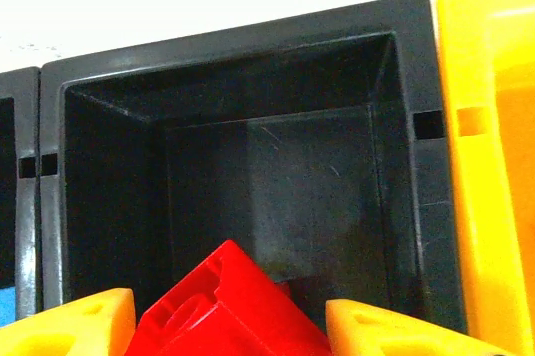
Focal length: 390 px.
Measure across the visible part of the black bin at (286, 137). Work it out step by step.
Physical size ≈ 11.8 cm
Edges: (42, 200), (447, 161)
Apparent size = √((447 − 42)² + (200 − 161)²) = 407 px
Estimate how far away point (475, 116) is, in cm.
9.5
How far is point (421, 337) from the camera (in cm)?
7.0
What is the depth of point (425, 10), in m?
0.100
